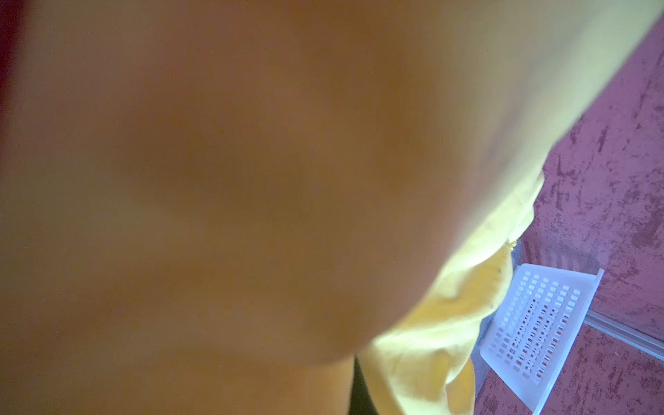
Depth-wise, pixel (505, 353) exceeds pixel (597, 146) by 19.0 cm.
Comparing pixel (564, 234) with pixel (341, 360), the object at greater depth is pixel (564, 234).
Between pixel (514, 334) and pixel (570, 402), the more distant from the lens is pixel (570, 402).
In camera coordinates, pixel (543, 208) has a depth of 36.6 cm.
